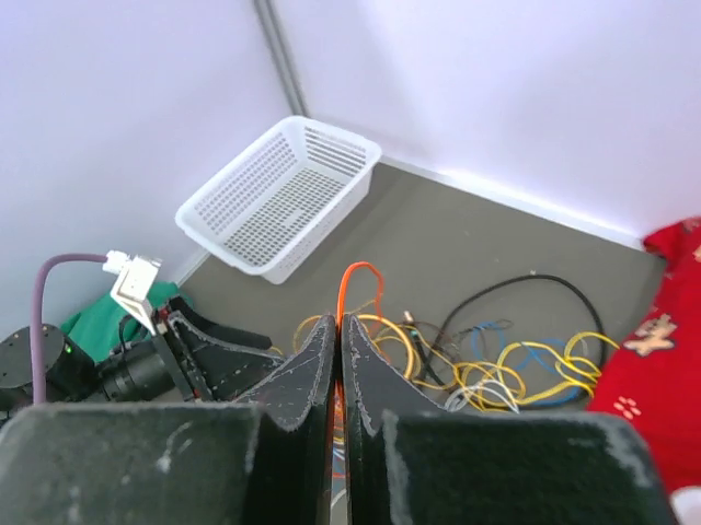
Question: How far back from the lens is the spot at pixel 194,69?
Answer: roughly 77.1 cm

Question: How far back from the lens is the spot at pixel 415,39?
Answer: roughly 69.8 cm

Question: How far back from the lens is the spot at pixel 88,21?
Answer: roughly 61.6 cm

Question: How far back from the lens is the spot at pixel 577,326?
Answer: roughly 63.7 cm

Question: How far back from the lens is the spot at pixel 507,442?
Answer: roughly 3.3 cm

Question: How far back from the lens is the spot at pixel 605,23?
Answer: roughly 52.1 cm

